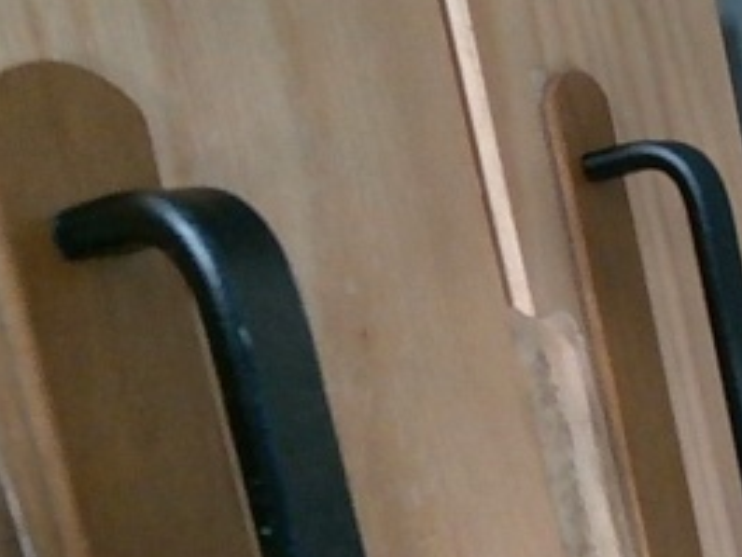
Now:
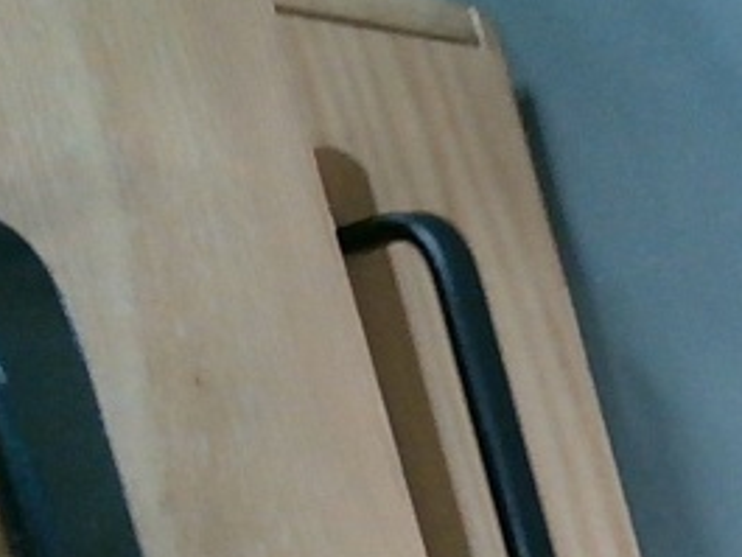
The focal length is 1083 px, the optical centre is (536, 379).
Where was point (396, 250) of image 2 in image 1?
[636, 180]
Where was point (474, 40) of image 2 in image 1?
out of view
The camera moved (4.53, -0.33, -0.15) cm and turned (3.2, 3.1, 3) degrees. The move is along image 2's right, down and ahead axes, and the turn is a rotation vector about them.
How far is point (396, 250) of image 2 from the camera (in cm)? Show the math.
Same point in image 1: (636, 180)
Lens distortion: small
Corrected for the turn = (636, 180) rotated by (-3.2, -3.1, -3) degrees = (568, 239)
Parallax in x = 568 - 396 = 172 px
Pixels from centre = 568 - 536 = 32 px
Depth = (focal length * move right - pixels from centre * move ahead) / parallax = (1083 * 4.53 - 32 * (-0.15)) / 172 = (4905.99 - (-4.8)) / 172 = 4910.79 / 172 = 28.6 cm
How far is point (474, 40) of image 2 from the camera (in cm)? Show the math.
Same point in image 1: out of view, so can't triangulate
Depth by eye ~ 37.9 cm
